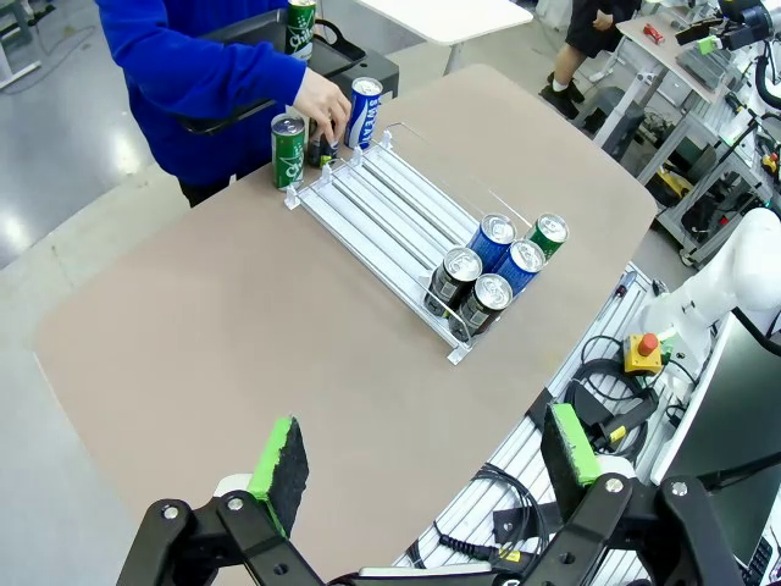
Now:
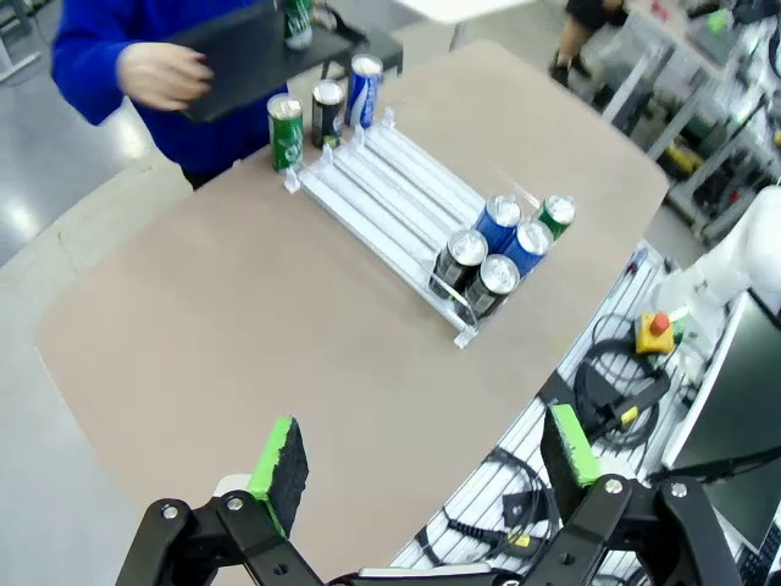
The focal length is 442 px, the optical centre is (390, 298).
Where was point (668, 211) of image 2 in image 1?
[656, 236]
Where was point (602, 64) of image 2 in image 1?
[594, 88]
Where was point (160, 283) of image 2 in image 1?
[160, 294]
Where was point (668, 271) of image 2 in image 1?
[656, 293]
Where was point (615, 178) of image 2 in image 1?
[605, 201]
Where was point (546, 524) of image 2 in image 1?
[536, 540]
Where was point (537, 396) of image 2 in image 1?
[527, 414]
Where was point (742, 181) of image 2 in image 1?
[730, 205]
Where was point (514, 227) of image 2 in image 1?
[508, 245]
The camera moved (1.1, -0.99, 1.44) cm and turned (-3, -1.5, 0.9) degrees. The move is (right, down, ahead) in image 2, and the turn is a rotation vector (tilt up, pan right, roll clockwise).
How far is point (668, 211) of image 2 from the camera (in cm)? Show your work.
In image 1: (656, 236)
Lens distortion: too large to triangulate
Estimated depth ≈ 214.4 cm
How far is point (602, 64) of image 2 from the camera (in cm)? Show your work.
In image 1: (594, 88)
Lens distortion: too large to triangulate
Estimated depth ≈ 248.6 cm
